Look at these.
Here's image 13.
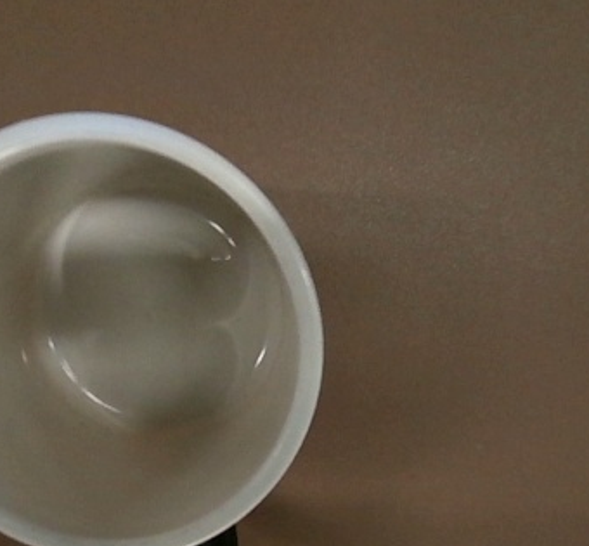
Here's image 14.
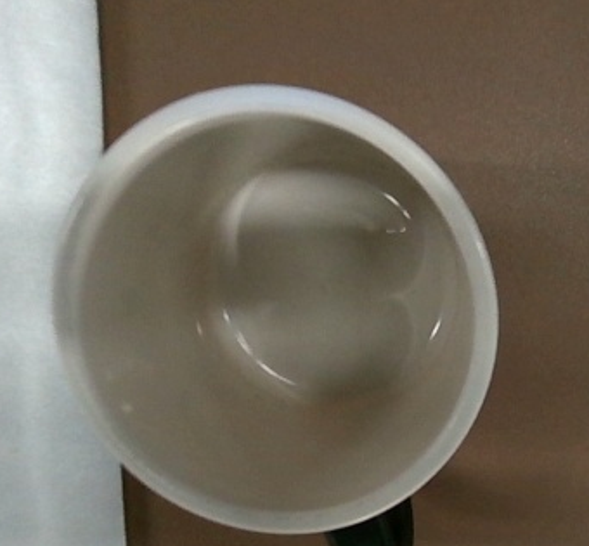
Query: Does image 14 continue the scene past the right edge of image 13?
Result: no
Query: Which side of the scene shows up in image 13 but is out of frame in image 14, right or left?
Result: right
